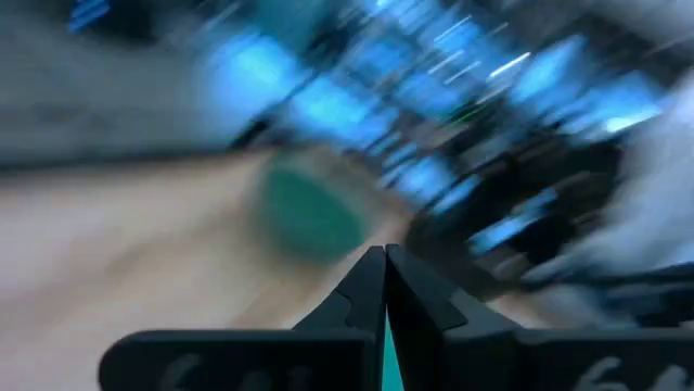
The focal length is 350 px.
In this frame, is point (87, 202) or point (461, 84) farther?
point (461, 84)

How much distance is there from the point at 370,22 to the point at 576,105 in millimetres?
1337

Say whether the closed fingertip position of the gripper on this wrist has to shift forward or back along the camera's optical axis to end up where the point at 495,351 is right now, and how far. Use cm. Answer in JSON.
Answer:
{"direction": "back", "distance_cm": 6.8}

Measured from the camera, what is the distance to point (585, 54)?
2.031 meters

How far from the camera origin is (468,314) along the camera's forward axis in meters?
0.063

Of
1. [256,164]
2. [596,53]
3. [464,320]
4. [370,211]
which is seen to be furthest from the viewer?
[596,53]

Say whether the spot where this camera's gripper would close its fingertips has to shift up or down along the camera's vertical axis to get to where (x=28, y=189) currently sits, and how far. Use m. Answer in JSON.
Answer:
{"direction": "up", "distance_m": 0.027}

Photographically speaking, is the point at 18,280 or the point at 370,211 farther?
the point at 370,211

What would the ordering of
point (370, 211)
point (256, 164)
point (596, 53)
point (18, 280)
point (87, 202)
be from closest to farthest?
point (18, 280) < point (87, 202) < point (256, 164) < point (370, 211) < point (596, 53)

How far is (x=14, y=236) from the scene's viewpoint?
23.7 centimetres

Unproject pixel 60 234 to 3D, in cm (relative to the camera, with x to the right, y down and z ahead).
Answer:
(-21.5, 2.6, 25.8)

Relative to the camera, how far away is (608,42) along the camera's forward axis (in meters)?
2.000

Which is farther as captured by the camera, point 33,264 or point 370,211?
point 370,211

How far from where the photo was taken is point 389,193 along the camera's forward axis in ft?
2.593

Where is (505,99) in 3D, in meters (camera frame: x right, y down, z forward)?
(0.944, -0.607, 2.118)

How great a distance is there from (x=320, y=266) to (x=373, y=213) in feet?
0.826

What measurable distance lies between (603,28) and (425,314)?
2644 mm

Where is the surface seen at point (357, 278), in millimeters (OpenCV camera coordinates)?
(2, 18, 79)

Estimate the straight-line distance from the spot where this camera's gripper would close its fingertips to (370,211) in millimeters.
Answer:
529

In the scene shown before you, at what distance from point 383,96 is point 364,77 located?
169 mm

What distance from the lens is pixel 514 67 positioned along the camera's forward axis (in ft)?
7.021

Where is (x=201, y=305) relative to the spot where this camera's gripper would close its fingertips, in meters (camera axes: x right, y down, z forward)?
(-0.128, 0.065, 0.166)

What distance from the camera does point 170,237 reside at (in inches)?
12.44

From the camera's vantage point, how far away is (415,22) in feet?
7.282

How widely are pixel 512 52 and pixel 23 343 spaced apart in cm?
250.0

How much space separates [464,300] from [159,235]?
0.310 metres

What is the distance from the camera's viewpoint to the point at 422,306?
0.222ft
